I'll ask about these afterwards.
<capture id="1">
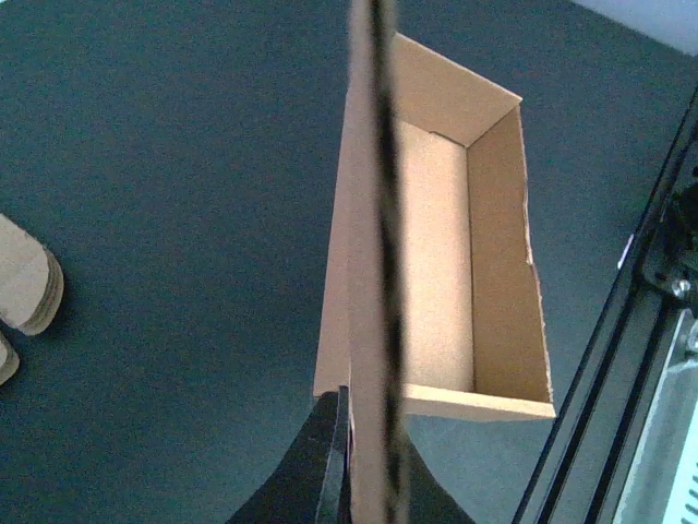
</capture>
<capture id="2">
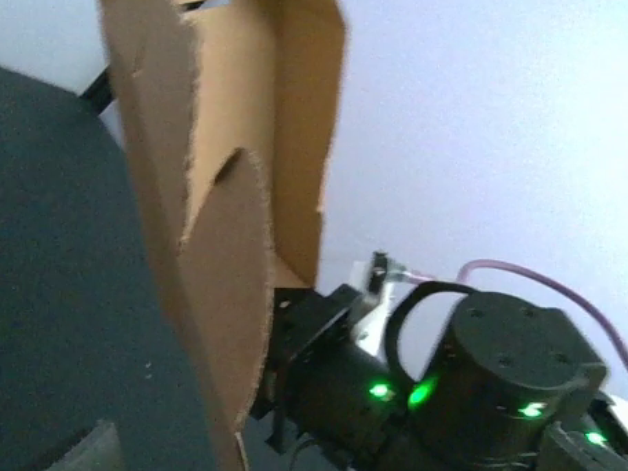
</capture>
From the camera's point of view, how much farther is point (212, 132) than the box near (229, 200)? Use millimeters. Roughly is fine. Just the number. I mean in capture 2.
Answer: 166
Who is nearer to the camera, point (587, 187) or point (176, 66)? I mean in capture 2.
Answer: point (176, 66)
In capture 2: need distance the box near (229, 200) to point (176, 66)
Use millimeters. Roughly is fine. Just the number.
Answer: 55
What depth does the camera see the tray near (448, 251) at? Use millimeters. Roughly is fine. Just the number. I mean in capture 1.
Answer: 241
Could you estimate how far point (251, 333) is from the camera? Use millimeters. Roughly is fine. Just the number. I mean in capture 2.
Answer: 93
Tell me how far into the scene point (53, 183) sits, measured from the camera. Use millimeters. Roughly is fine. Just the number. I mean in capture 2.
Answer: 639
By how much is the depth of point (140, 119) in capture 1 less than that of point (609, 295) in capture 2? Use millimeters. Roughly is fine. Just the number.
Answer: 230
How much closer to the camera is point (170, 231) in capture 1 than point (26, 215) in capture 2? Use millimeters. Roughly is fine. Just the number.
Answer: 188
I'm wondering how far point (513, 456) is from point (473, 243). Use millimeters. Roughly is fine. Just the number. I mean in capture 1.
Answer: 178
